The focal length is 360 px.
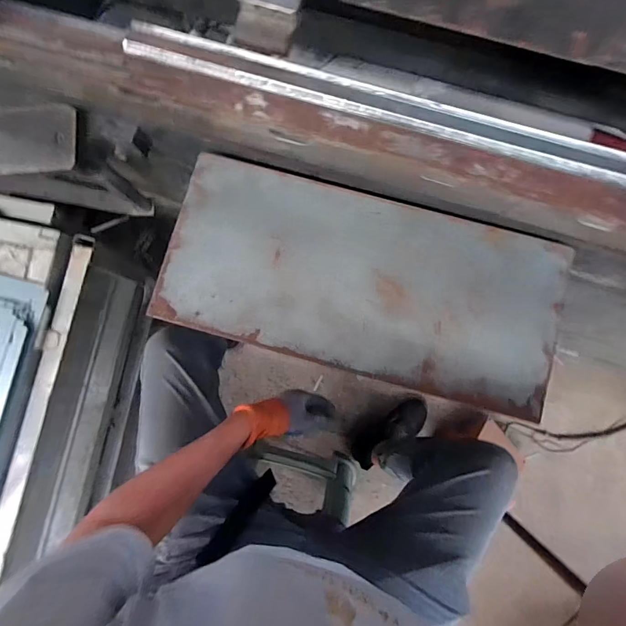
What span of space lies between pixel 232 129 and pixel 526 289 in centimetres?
46.4

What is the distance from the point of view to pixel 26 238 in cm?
71.5

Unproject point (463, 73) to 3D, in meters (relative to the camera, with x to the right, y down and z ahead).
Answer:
(0.239, -0.380, 0.569)

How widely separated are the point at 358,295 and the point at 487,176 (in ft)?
0.68

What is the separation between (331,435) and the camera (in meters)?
1.17

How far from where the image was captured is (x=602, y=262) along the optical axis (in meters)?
0.55

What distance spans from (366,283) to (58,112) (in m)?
0.52

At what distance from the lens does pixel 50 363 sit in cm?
70.0

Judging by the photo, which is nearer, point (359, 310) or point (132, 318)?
point (359, 310)

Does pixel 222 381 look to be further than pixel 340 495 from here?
Yes

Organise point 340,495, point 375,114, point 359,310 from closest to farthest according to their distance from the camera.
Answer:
1. point 375,114
2. point 359,310
3. point 340,495

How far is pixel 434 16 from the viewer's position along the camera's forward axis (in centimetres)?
27.7

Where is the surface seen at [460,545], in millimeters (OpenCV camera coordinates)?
(244, 384, 593)

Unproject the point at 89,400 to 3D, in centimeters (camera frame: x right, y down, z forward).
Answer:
(-55.1, 21.6, 88.3)

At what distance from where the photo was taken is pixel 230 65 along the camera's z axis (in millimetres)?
379

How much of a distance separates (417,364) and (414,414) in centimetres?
72.6

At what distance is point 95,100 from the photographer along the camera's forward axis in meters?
0.51

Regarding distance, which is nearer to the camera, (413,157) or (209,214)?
(413,157)

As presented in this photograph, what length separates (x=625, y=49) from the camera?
0.840 ft

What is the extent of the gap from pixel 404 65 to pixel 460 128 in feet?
0.98

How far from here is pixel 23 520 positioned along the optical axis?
0.78 m

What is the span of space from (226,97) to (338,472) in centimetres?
105.3

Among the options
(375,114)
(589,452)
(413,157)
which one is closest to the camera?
(375,114)
